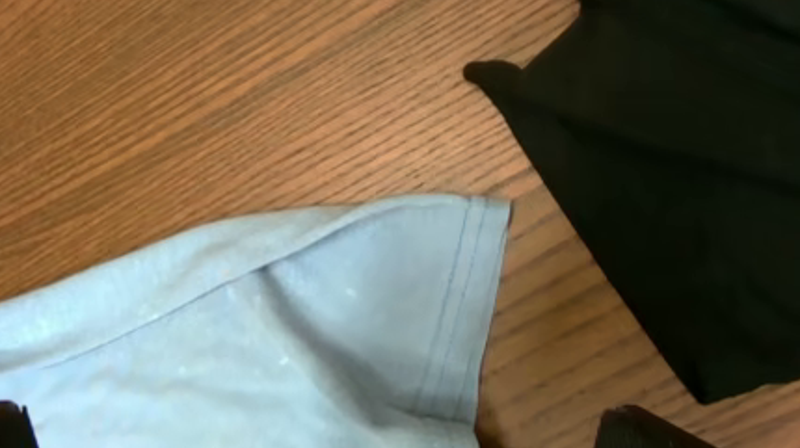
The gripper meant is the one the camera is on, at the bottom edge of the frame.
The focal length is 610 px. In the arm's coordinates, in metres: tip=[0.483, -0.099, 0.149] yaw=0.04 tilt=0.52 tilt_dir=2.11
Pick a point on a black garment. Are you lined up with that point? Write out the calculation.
Black garment: at (709, 112)
Going straight down, the gripper lands at: (414, 310)
Error right in the image ≈ 0.103 m
Error up in the image ≈ 0.074 m
Image right, in the arm's axes = (cos(yaw), sin(yaw)) = (cos(0.04), sin(0.04)) = (0.999, 0.040)
Image up, in the arm's axes = (-sin(yaw), cos(yaw)) = (-0.040, 0.999)
Move = error right * image right + error up * image up = 0.103 * (0.999, 0.040) + 0.074 * (-0.040, 0.999) = (0.100, 0.078) m
New position = tip + move = (0.483, -0.099) + (0.100, 0.078) = (0.583, -0.021) m
Distance to move = sqrt(0.100^2 + 0.078^2) = 0.127 m
Lined up (within 0.02 m)? 0.127 >= 0.02, so no
